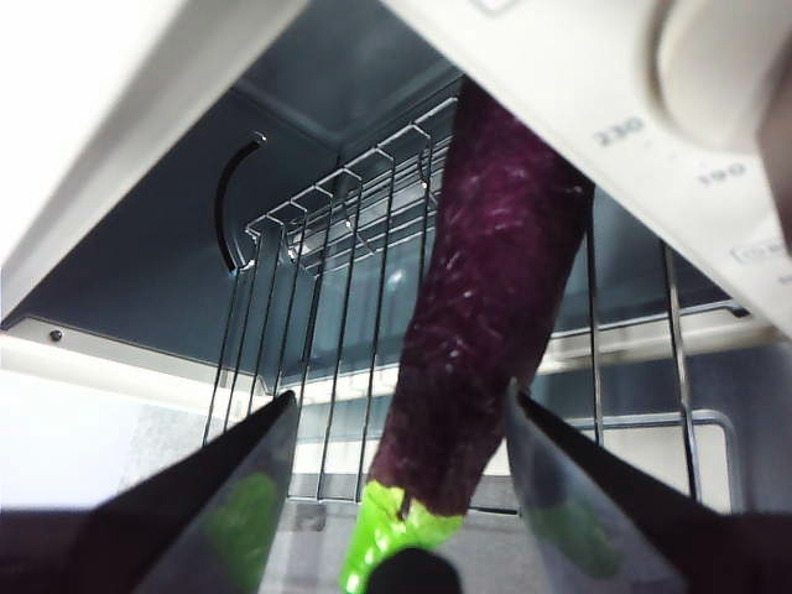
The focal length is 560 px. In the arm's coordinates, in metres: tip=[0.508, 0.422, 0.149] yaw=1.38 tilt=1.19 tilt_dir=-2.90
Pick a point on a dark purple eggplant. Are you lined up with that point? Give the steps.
Dark purple eggplant: pixel (495, 298)
Going straight down, the gripper lands at: (405, 402)
Gap right in the picture: about 0.027 m
Gap up in the picture: about 0.017 m
Picture right, in the arm's axes = (cos(yaw), sin(yaw)) = (cos(1.38), sin(1.38)) = (0.190, 0.982)
Picture up, in the arm's axes = (-sin(yaw), cos(yaw)) = (-0.982, 0.190)
Move = gap right * picture right + gap up * picture up = 0.027 * (0.190, 0.982) + 0.017 * (-0.982, 0.190) = (-0.012, 0.030) m
New position = tip + move = (0.508, 0.422) + (-0.012, 0.030) = (0.496, 0.452) m
Distance to move = sqrt((-0.012)^2 + 0.030^2) = 0.032 m
Lined up (within 0.02 m)? 0.032 >= 0.02, so no
